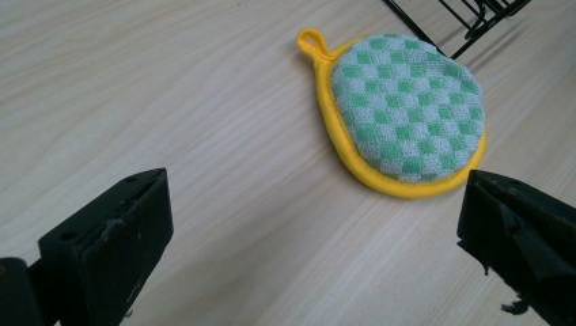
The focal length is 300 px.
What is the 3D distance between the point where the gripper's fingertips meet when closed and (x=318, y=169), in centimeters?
8.0

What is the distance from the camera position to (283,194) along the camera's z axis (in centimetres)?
18.2

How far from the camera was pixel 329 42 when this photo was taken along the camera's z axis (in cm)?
23.1

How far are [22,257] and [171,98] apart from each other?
11.4 cm

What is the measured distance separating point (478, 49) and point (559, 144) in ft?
0.34

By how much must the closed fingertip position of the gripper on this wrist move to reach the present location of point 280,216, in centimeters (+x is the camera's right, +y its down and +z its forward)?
(-1.4, 2.5, 6.4)

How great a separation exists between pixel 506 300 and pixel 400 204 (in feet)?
0.29

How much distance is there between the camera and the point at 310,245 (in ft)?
0.57

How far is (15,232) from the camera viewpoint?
0.15 meters

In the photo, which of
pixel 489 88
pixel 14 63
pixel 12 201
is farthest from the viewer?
pixel 489 88

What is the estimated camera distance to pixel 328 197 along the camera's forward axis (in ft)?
0.61

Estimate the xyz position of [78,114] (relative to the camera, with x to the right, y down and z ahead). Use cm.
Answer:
(-12.5, -2.9, 17.4)

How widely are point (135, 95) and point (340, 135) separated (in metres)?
0.13

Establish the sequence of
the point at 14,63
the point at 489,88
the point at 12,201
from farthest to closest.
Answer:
the point at 489,88
the point at 14,63
the point at 12,201

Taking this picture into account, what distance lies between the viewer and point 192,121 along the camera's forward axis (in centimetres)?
18.7

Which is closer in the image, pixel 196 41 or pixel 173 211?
pixel 173 211

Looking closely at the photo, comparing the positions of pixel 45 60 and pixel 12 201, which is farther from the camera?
pixel 45 60

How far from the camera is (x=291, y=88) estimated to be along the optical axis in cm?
20.9

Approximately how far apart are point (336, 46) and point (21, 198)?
0.22 metres

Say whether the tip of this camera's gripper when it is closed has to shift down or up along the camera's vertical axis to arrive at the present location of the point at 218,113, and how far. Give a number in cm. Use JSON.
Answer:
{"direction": "up", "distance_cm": 4.0}

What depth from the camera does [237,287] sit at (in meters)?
0.16

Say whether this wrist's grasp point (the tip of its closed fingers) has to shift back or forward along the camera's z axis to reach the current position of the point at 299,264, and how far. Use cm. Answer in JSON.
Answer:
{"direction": "forward", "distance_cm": 5.7}

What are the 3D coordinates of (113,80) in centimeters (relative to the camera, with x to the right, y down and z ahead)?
(-11.0, -5.2, 18.5)

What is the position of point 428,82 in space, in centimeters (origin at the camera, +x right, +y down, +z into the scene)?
(9.5, -5.5, 19.8)

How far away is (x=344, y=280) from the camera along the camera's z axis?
0.17m

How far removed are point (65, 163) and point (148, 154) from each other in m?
0.04

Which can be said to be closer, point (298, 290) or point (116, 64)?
point (298, 290)
